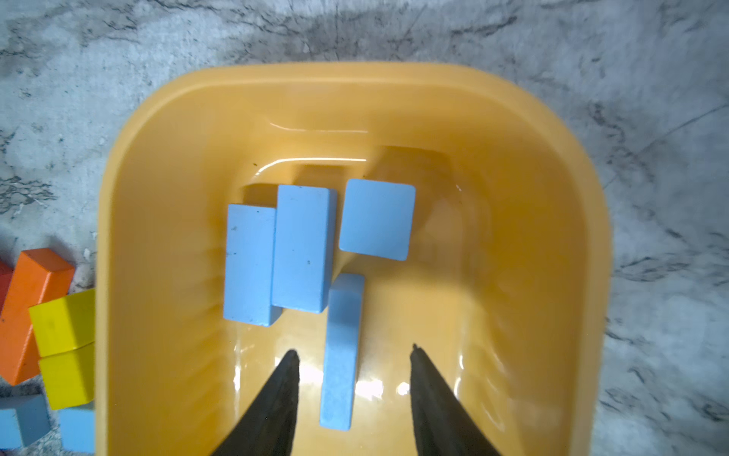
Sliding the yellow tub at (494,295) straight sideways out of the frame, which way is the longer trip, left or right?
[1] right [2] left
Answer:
2
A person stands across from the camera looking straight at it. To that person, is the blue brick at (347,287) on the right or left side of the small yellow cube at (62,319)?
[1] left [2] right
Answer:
1
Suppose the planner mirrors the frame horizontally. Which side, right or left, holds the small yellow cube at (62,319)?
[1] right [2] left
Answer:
1
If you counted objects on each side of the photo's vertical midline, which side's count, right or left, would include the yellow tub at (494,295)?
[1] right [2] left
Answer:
1
